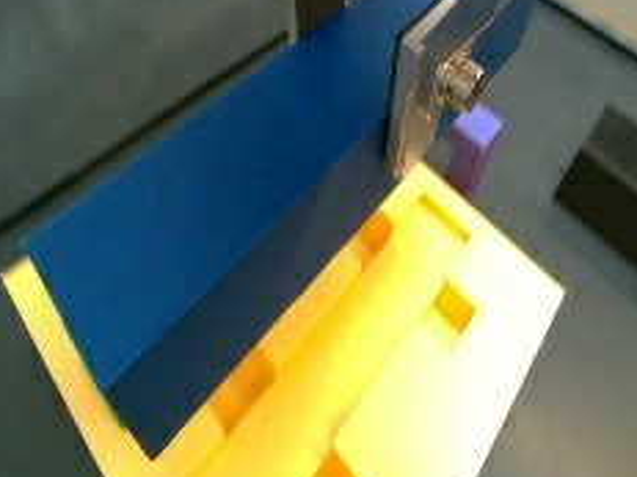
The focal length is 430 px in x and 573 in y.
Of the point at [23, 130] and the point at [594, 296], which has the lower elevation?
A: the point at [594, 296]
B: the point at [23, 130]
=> A
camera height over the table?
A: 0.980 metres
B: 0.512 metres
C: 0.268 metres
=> C
